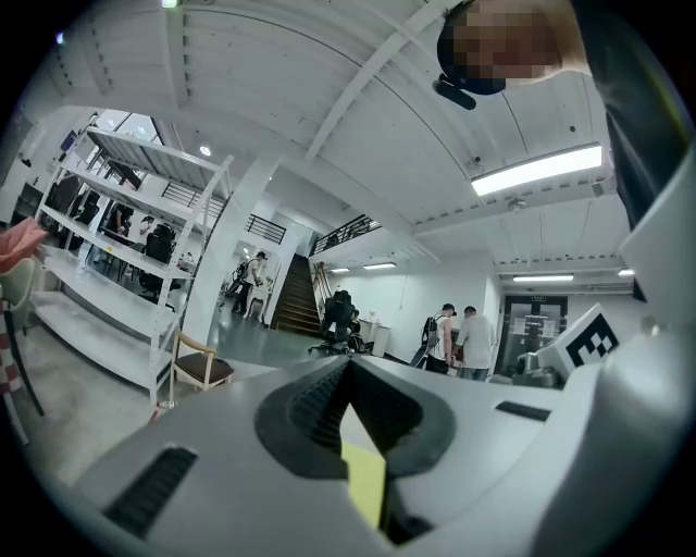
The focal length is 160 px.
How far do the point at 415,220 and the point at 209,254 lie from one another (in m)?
2.769

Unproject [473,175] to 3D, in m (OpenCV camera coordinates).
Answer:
(1.333, -1.100, 1.329)

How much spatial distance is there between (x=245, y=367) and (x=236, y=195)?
173.9cm

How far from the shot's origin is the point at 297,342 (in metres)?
2.784

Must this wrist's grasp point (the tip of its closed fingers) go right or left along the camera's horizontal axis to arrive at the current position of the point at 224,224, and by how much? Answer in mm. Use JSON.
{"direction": "left", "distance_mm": 1177}

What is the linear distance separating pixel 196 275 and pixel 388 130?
221.3cm

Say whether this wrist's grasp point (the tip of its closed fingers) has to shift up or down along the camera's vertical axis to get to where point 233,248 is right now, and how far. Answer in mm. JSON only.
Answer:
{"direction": "up", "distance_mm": 347}

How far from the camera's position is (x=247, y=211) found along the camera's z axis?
143.9 centimetres

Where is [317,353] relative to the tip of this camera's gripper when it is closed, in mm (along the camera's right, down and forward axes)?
(-531, 1184, 2443)

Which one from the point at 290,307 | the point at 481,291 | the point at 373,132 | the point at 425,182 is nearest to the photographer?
the point at 373,132

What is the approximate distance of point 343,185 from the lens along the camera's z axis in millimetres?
1967

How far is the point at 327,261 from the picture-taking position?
444.7 cm

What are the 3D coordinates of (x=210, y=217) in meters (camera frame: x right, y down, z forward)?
(-4.164, -1.856, 3.914)

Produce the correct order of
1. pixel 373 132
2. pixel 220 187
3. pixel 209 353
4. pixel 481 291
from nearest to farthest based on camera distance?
pixel 209 353
pixel 220 187
pixel 373 132
pixel 481 291

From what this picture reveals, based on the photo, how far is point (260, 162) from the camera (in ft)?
4.639

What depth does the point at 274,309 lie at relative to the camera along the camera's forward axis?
10.436 feet

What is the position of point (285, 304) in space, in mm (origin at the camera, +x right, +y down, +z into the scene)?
(-1398, 568, 3475)

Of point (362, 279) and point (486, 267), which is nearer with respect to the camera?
point (486, 267)

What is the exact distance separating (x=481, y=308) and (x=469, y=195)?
73.34 inches

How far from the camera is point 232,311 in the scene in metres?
3.186

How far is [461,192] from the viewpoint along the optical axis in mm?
1608

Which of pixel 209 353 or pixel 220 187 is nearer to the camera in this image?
pixel 209 353

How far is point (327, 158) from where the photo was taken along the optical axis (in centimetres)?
173.7

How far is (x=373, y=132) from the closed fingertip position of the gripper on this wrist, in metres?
1.904

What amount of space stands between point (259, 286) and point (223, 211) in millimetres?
2648

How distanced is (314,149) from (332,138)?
224 millimetres

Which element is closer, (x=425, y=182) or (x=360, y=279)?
(x=425, y=182)
